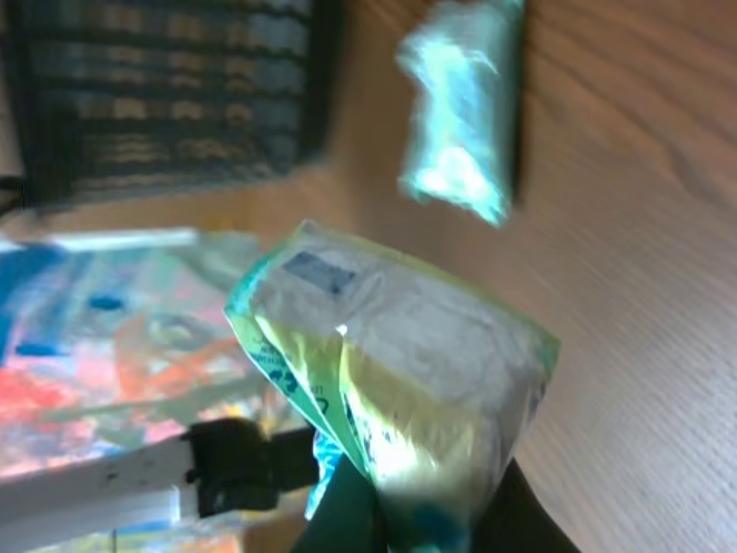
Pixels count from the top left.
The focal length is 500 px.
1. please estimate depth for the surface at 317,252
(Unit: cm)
9.0 cm
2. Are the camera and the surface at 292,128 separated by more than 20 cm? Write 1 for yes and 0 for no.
1
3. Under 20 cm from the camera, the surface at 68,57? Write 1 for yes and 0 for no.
0
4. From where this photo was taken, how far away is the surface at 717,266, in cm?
17.7 cm
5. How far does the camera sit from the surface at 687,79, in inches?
7.1 in
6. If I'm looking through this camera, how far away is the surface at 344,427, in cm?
7.5 cm
